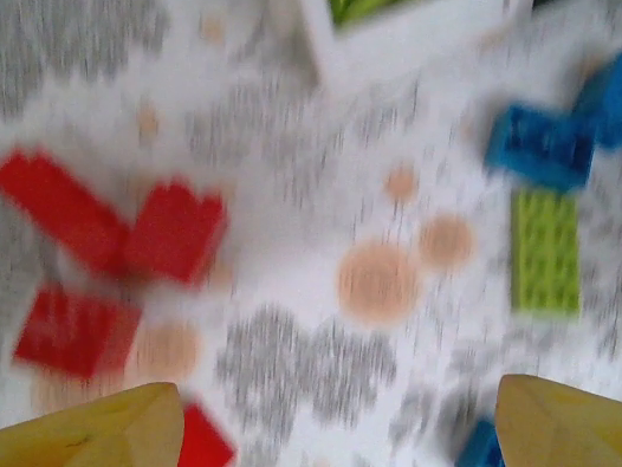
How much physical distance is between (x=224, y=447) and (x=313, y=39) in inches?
7.19

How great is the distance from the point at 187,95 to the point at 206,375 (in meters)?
0.143

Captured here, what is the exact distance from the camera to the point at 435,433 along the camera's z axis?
0.217m

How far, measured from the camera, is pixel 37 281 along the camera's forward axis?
221mm

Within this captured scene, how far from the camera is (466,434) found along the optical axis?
218 mm

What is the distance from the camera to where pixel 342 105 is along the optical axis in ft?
0.815

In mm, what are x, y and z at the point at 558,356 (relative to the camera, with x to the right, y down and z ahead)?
(126, 63, 228)

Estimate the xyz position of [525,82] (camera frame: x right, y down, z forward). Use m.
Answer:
(0.123, -0.087, 0.258)

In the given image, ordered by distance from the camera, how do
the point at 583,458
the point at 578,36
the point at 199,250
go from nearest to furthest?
1. the point at 583,458
2. the point at 199,250
3. the point at 578,36

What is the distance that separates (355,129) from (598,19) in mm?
170

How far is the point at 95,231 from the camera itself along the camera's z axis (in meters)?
0.196

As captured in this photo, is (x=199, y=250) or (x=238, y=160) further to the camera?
(x=238, y=160)

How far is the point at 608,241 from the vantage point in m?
0.242

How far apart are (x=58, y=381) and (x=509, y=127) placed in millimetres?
250

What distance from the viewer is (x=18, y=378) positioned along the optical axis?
0.697 feet

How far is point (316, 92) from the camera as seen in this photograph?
0.818 ft

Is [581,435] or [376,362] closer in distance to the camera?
[581,435]
